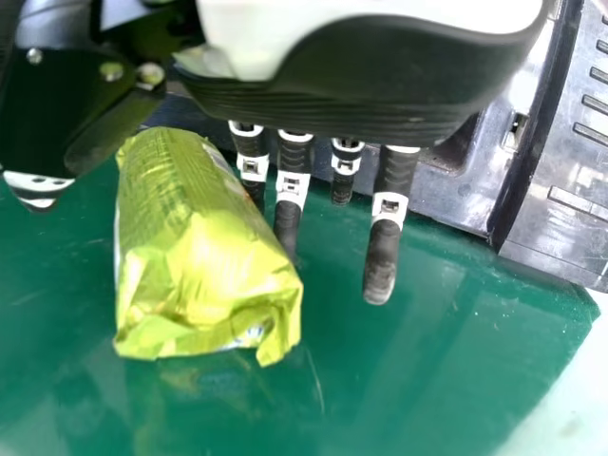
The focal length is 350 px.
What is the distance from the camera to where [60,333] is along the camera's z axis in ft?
0.30

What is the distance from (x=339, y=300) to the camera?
148 millimetres

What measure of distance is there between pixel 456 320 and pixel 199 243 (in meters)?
0.12

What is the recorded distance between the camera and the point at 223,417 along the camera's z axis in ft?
0.27

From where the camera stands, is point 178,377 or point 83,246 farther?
point 83,246

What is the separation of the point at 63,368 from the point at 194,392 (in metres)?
0.04

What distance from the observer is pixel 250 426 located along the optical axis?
8.3cm

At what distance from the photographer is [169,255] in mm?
84

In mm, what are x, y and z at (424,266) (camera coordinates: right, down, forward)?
(62, 35, 194)

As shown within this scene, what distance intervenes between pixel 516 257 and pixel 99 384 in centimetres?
22.5

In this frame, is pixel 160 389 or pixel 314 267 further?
pixel 314 267

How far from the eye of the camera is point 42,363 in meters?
0.08

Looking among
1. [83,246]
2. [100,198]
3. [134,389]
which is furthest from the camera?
[100,198]

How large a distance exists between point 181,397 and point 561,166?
220mm

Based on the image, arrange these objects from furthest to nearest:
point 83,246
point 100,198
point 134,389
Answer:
1. point 100,198
2. point 83,246
3. point 134,389

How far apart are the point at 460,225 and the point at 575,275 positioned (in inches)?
3.55

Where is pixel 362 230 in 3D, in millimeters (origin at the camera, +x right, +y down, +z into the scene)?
(29, 16, 222)

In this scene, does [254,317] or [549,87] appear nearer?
[254,317]

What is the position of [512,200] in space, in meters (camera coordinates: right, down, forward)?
(0.128, -0.003, 0.207)

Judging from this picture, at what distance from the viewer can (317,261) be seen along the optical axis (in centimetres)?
17.5

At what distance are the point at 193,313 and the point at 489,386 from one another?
111mm

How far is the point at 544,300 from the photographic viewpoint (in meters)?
0.19

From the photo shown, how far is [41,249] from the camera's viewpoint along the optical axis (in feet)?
0.41
